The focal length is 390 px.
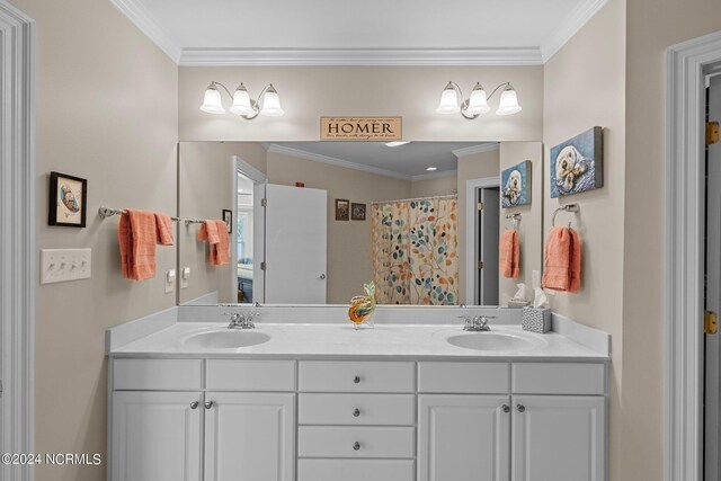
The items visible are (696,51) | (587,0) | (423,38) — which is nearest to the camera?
(696,51)

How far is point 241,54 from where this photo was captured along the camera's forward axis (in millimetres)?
2166

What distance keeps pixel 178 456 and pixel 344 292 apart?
1.09 metres

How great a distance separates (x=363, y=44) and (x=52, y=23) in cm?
135

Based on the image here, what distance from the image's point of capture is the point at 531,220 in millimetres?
2164

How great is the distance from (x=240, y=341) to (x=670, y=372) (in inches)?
75.3

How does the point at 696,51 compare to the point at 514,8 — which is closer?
the point at 696,51

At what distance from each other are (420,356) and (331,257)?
85 centimetres

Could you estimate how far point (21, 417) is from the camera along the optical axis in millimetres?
1250

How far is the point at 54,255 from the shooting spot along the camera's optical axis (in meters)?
1.35

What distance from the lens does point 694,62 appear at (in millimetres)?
1436

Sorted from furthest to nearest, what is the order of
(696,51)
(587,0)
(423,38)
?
(423,38) → (587,0) → (696,51)

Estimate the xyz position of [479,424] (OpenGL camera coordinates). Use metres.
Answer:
(0.50, -0.77, -1.64)

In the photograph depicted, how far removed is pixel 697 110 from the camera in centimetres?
143

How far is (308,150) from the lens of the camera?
7.36 ft

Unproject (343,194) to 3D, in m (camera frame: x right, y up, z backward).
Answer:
(-0.10, 0.27, -2.27)

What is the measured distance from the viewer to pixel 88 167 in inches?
60.3

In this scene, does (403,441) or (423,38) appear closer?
(403,441)

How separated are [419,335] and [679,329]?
1.06 metres

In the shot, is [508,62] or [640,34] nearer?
[640,34]

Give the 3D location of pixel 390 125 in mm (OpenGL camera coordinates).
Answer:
(168, 649, -2197)

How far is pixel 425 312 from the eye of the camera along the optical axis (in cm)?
222

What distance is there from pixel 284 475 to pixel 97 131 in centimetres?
161
